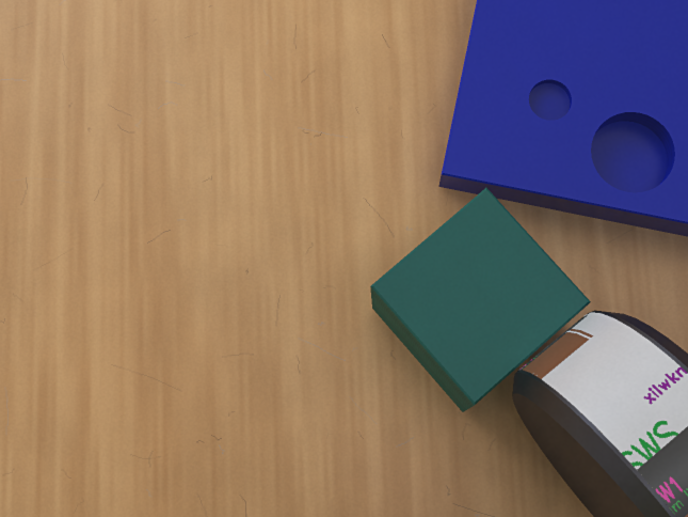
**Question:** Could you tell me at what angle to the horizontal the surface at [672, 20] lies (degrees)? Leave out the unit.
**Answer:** 0

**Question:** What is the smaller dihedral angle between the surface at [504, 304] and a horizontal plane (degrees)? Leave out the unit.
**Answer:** 0

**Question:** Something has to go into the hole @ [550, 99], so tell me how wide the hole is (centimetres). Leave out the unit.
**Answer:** 1.4

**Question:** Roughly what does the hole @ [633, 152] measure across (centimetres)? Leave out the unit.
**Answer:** 2.7

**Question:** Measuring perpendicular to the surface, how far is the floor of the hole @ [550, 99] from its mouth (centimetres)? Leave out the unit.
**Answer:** 0.3

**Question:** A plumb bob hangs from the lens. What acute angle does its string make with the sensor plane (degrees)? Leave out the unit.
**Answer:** 78

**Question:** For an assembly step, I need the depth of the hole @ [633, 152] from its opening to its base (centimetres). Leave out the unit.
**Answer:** 0.9

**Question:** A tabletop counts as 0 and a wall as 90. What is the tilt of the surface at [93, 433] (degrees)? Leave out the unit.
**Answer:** 0

